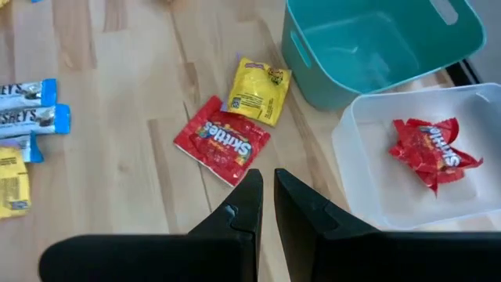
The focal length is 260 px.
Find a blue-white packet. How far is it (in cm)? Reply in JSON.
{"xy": [30, 94], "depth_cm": 26.9}
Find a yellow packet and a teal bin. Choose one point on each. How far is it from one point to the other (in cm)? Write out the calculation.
Yellow packet: pixel (258, 93), depth: about 29.0 cm
Teal bin: pixel (362, 45), depth: about 34.5 cm
Difference in the image plane: about 16.3 cm
Depth difference = 34.5 - 29.0 = 5.5 cm
Straight-line distance = sqrt(difference in the image plane^2 + depth difference^2) = sqrt(16.3^2 + 5.5^2) = 17.2 cm
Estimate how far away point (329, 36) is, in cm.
34.3
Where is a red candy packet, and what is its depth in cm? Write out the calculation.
Pixel: (220, 138)
Edges: (193, 118), (252, 161)
Apparent size = sqrt((252 - 193)^2 + (161 - 118)^2) = 73 px
Physical size: about 8.2 cm
Depth = focal length * physical size / apparent size = 260 * 8.2 / 73 = 29.2 cm
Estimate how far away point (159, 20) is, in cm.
32.8
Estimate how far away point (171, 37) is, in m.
0.322
